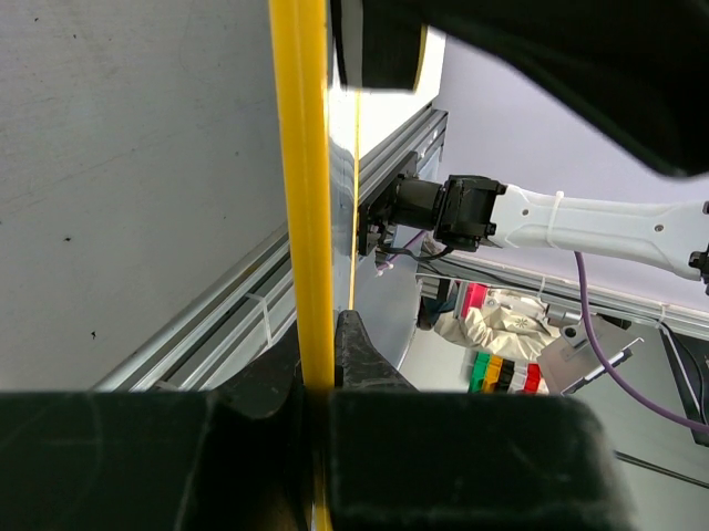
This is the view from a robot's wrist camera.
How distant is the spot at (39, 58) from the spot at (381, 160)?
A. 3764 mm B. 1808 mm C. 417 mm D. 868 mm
C
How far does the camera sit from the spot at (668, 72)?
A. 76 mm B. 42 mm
A
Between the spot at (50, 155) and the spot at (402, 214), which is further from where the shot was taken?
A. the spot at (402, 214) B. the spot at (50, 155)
A
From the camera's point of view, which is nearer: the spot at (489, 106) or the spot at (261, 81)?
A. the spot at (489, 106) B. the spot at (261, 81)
B
